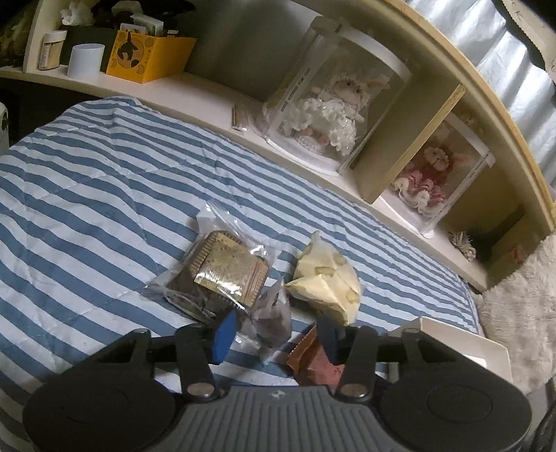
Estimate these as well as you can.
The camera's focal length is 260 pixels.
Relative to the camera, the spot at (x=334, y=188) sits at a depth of 37.7 cm.
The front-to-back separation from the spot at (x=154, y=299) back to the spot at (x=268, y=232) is 9.0 cm.
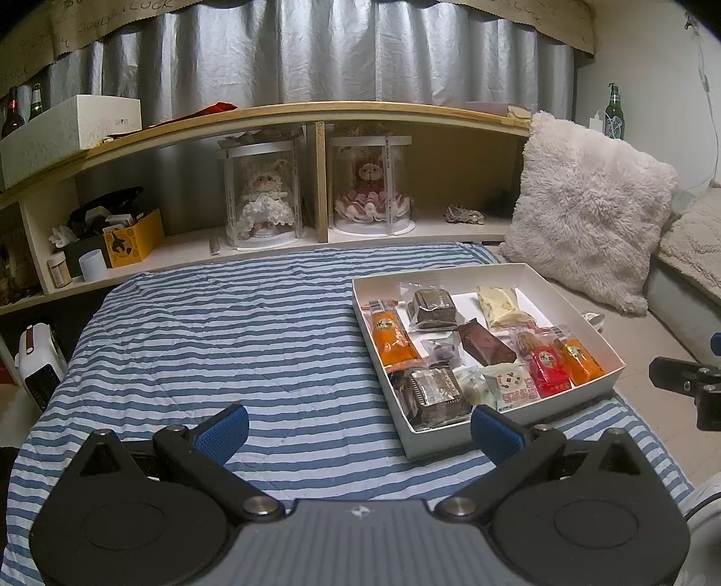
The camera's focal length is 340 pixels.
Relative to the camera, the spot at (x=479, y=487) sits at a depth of 6.7 cm.
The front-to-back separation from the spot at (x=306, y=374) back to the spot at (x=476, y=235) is 33.9 cm.
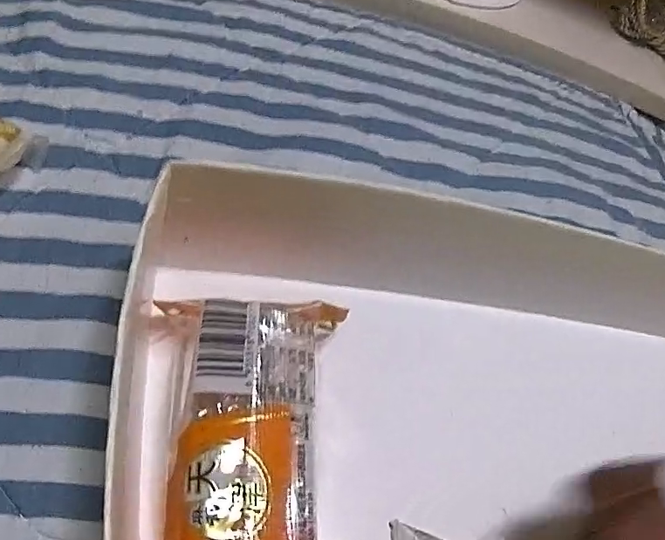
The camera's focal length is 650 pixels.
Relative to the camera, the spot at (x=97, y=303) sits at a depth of 20.8 cm.
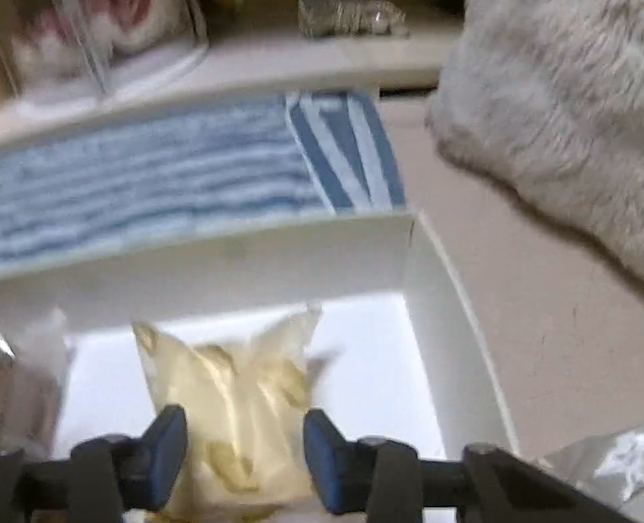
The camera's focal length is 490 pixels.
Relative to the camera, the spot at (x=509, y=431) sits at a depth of 13.8 cm.
